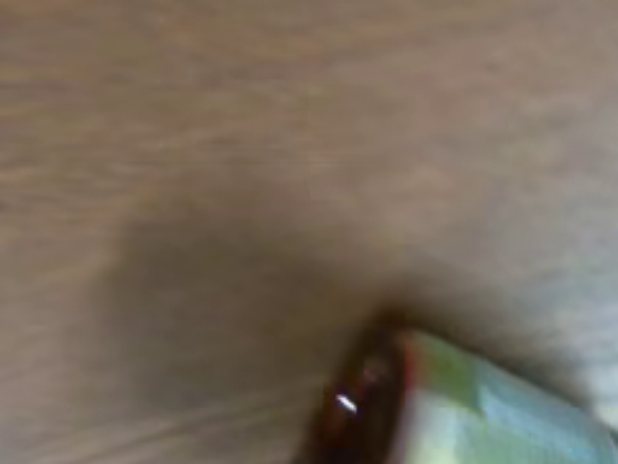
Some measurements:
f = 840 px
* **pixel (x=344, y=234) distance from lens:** 211 mm.
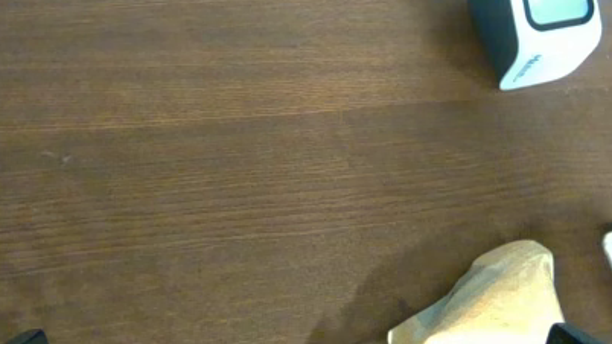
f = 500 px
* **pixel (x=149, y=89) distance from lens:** 410 mm.
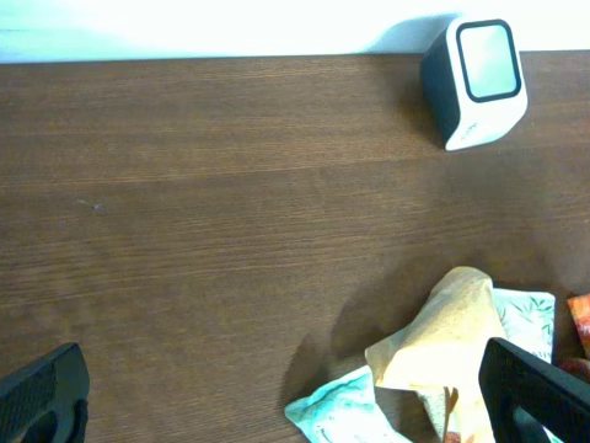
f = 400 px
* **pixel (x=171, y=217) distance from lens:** 389 mm.
